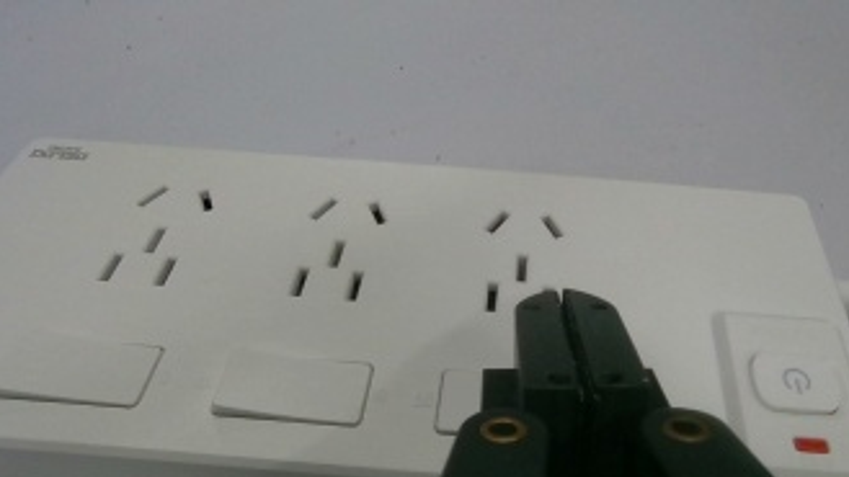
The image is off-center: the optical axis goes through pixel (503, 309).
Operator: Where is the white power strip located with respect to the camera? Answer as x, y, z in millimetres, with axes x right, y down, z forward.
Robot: [-58, 2, 121]
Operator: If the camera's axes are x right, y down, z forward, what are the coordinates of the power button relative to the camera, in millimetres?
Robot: [62, 15, 116]
